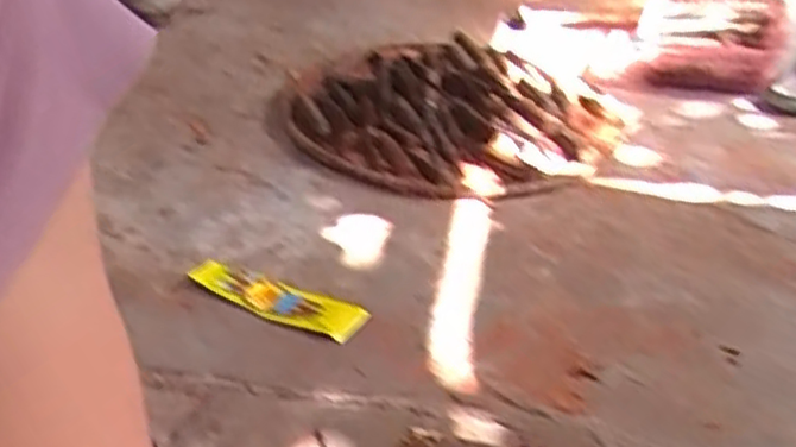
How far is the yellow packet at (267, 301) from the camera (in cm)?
81.6
